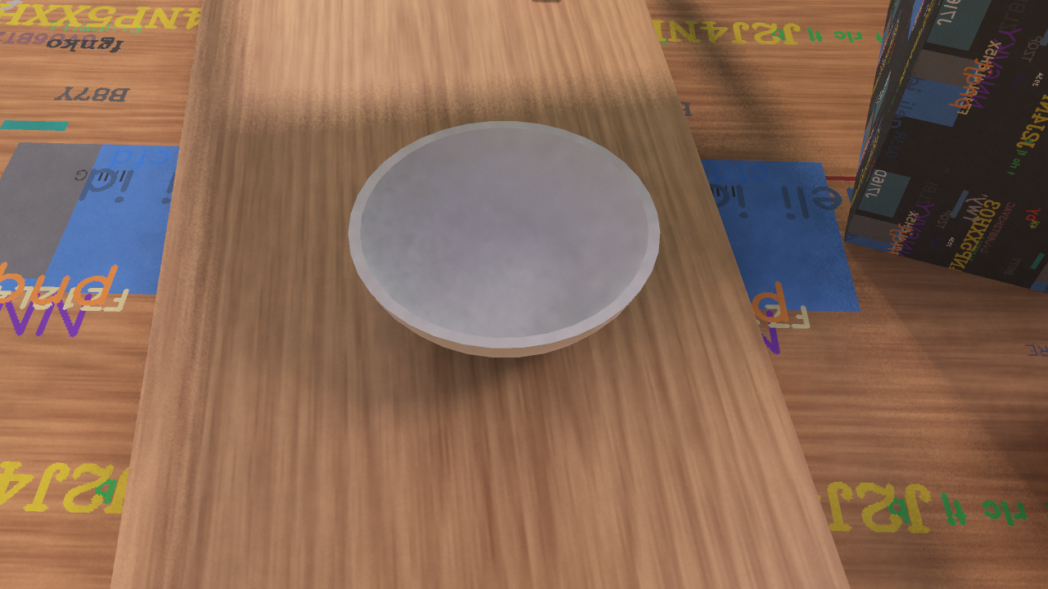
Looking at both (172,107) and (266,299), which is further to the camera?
(172,107)

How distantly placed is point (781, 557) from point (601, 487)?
0.142 feet

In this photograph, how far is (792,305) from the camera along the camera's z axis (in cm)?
27.8

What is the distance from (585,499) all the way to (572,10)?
196 mm

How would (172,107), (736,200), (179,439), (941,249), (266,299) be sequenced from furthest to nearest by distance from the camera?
1. (172,107)
2. (736,200)
3. (941,249)
4. (266,299)
5. (179,439)

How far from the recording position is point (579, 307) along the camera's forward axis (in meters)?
0.253

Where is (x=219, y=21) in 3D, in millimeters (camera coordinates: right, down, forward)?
(-108, -97, 340)

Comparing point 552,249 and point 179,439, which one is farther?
point 552,249

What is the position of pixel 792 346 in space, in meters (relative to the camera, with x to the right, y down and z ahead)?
(0.076, 0.015, 0.268)

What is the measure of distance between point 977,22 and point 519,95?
0.463ft

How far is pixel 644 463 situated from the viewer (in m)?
0.230

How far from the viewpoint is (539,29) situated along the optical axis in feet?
1.116

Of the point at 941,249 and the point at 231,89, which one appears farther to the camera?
the point at 231,89

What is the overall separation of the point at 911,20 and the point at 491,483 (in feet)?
0.600

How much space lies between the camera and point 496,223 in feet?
0.897

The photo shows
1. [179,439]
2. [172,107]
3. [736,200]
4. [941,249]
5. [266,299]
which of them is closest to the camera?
[179,439]

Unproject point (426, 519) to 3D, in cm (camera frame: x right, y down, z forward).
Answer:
(-2.3, 5.2, 21.9)

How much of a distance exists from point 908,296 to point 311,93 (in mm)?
198

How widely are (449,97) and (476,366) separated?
4.29 inches

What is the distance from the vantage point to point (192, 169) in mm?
291

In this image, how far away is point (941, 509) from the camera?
0.237 meters

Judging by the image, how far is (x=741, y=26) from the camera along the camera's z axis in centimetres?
36.4

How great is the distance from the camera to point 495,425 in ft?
0.773
